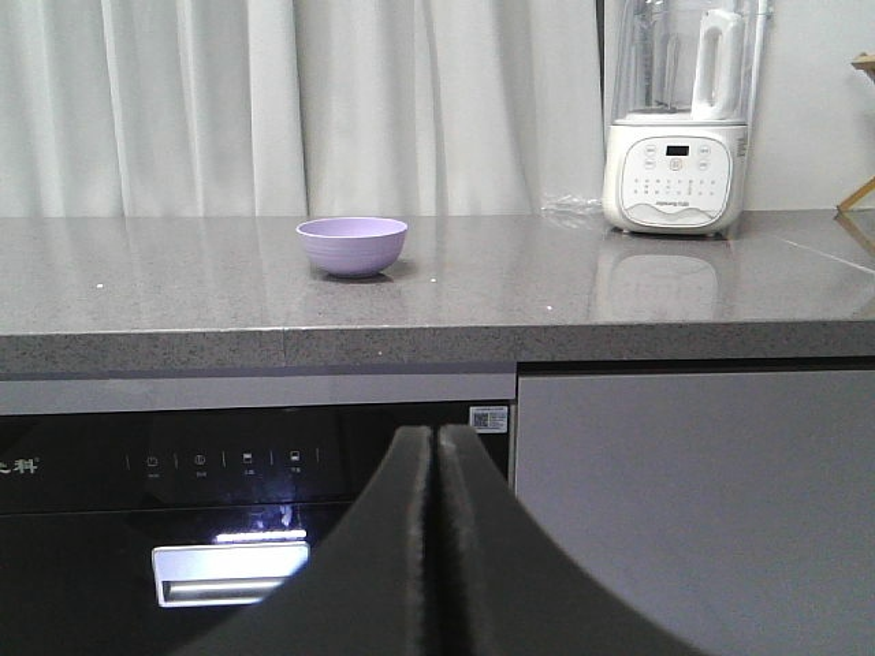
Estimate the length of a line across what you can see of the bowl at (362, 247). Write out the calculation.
Physical size ~ 11.5 cm
Edge pixels: (304, 247), (402, 247)
Apparent size = 402 - 304 = 98 px
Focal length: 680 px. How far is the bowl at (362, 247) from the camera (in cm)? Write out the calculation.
Distance = focal length * physical size / apparent size = 680 * 11.5 / 98 = 79.8 cm
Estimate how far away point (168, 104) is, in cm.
120.1
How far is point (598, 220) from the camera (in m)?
1.191
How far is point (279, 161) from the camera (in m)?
1.217
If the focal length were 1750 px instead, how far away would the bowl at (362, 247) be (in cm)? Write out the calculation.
Distance = focal length * physical size / apparent size = 1750 * 11.5 / 98 = 205.4 cm
